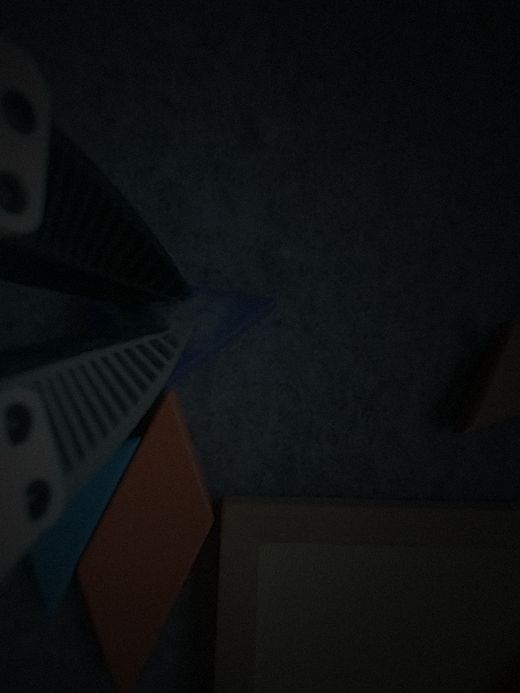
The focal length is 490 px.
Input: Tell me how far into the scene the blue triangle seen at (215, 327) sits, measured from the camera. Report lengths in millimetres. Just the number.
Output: 125
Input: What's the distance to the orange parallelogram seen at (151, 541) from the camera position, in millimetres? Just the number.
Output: 118
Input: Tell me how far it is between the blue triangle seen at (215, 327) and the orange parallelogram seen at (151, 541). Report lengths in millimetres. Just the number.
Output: 54
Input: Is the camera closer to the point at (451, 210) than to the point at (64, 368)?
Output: no
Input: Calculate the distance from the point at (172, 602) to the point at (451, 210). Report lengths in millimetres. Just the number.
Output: 126
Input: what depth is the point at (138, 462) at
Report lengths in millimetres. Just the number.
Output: 119
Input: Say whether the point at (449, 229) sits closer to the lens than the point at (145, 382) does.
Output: no
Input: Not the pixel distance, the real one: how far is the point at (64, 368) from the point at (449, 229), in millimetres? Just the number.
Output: 109
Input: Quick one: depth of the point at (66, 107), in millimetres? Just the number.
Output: 133
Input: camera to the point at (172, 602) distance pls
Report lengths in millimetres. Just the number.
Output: 118
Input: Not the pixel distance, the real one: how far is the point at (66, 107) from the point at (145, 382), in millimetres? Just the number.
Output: 82
